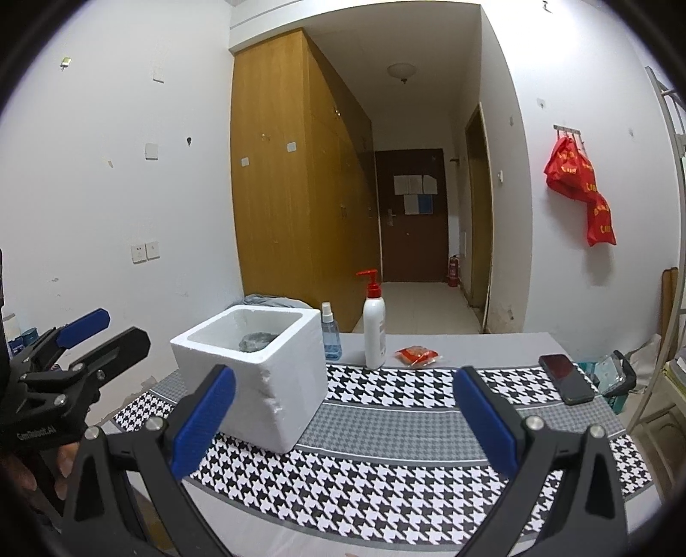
**Pick the farther one: the table at <418, 357> or point <333, 93>. Not visible? Then just say 'none'.**
point <333, 93>

**Please report the distance between the lens and point <274, 156>. Answer in meters.**
1.471 meters

**quick q: the small blue spray bottle farther from cam than point <251, 507>? Not visible? Then just say 'none'.**
yes

**Not the pixel distance, the real one: how far is point <370, 392> from the white pump bottle at <374, 330>, in meters? Not visible? Then just say 'none'.**
0.119 meters

